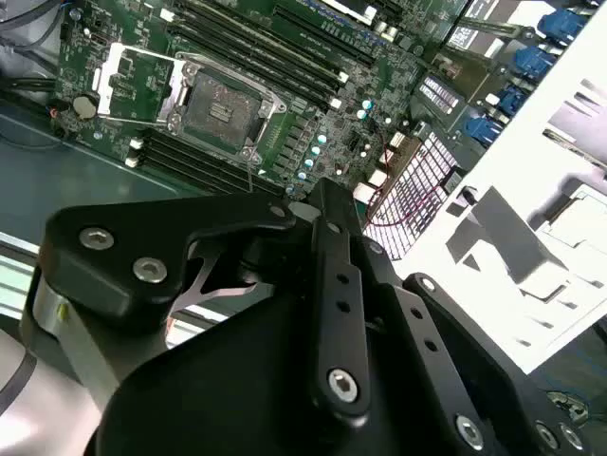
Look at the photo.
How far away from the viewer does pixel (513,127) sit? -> Approximately 0.19 meters.
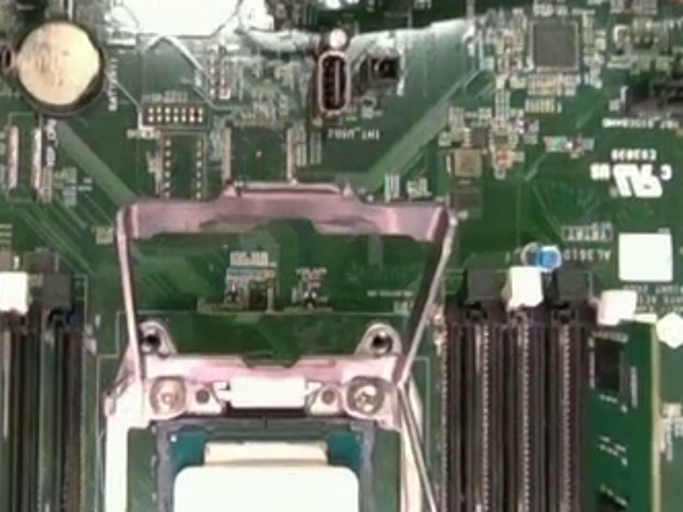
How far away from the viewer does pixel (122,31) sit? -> Approximately 0.19 meters.
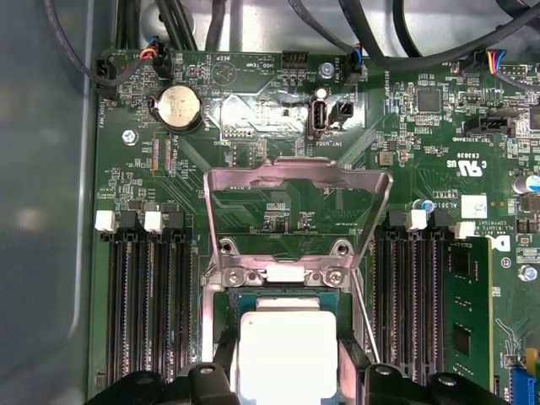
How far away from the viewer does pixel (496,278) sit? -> Approximately 0.16 meters.
